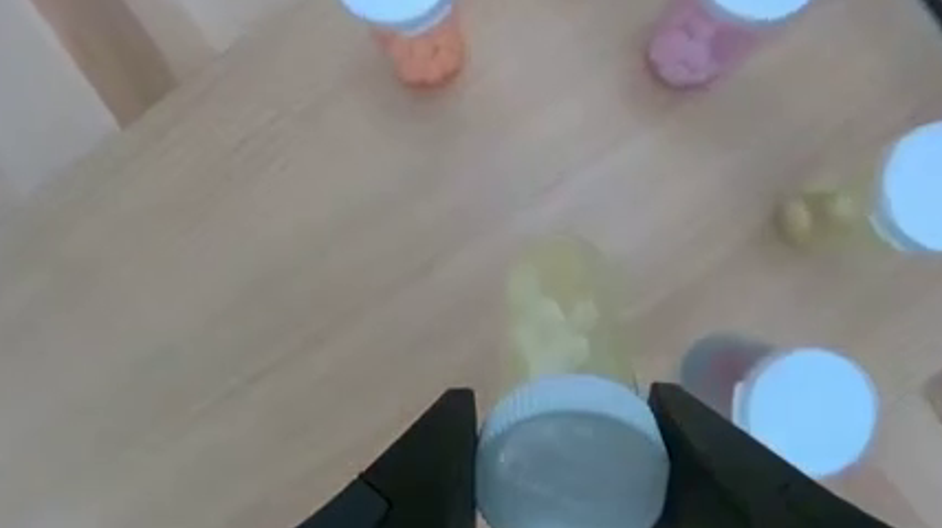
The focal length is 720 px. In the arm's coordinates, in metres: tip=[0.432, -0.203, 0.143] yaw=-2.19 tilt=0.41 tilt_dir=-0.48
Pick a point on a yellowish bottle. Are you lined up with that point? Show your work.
Yellowish bottle: at (568, 458)
Where the gripper would land: (552, 418)
Error right in the picture ≈ 0.001 m
Error up in the picture ≈ -0.002 m
Picture right, in the arm's axes = (cos(yaw), sin(yaw)) = (cos(-2.19), sin(-2.19)) = (-0.580, -0.814)
Picture up, in the arm's axes = (-sin(yaw), cos(yaw)) = (0.814, -0.580)
Move = error right × picture right + error up × picture up = 0.001 × (-0.580, -0.814) + (-0.002) × (0.814, -0.580) = (-0.002, 0.000) m
New position = tip + move = (0.432, -0.203) + (-0.002, 0.000) = (0.430, -0.203) m
Length of the move = √((-0.002)² + 0.000²) = 0.002 m
Lined up (within 0.02 m)? 0.002 < 0.02, so yes
